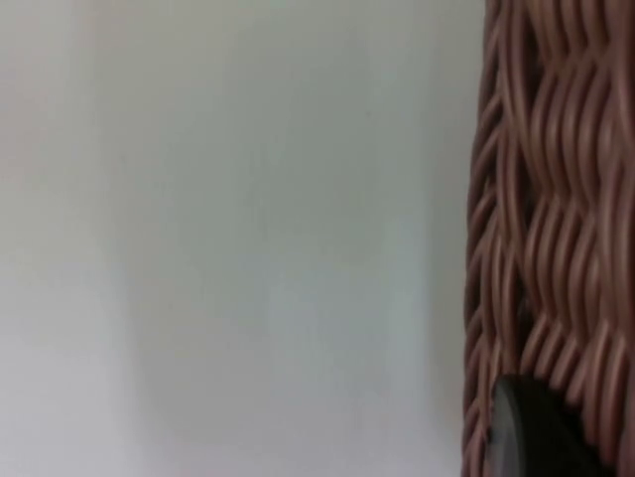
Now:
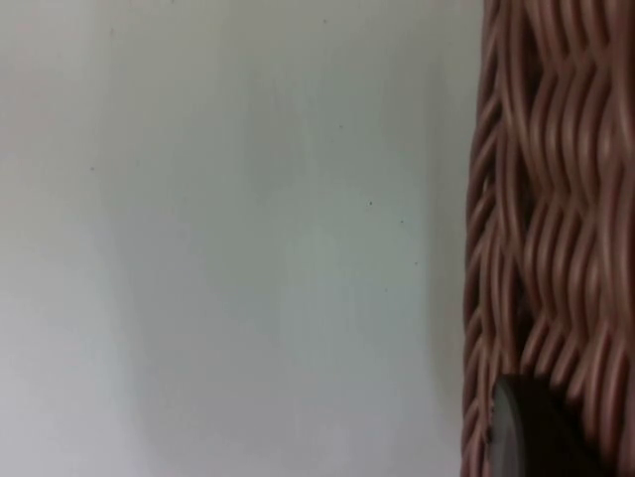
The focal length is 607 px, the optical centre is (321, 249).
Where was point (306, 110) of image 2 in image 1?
[287, 228]
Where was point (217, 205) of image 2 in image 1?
[198, 309]
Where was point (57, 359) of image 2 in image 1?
[27, 450]
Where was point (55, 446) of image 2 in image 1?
out of view
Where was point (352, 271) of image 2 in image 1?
[319, 378]
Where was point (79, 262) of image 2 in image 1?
[61, 358]
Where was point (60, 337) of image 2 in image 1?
[32, 429]
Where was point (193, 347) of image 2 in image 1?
[160, 445]
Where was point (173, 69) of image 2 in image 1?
[170, 186]
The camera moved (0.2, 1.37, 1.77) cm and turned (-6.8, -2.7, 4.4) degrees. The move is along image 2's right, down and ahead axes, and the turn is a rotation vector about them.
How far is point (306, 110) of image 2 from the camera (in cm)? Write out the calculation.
Match in image 1: (287, 228)
Lens distortion: small
Without the rotation = (287, 228) rotated by (6.8, 2.7, -4.4) degrees = (311, 157)
Parallax in y = 157 - 110 = 47 px
Pixels from centre = 157 - 249 = -92 px
Depth = (focal length · move down - pixels from centre · move ahead) / parallax = (607 · 1.37 - (-92) · 1.77) / 47 = (831.59 - (-162.84)) / 47 = 994.43 / 47 = 21.2 cm
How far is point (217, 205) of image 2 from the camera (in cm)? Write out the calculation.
Match in image 1: (198, 309)
Lens distortion: small
Without the rotation = (198, 309) rotated by (6.8, 2.7, -4.4) degrees = (230, 245)
Parallax in y = 245 - 205 = 40 px
Pixels from centre = 245 - 249 = -4 px
Depth = (focal length · move down - pixels from centre · move ahead) / parallax = (607 · 1.37 - (-4) · 1.77) / 40 = (831.59 - (-7.08)) / 40 = 838.67 / 40 = 21.0 cm
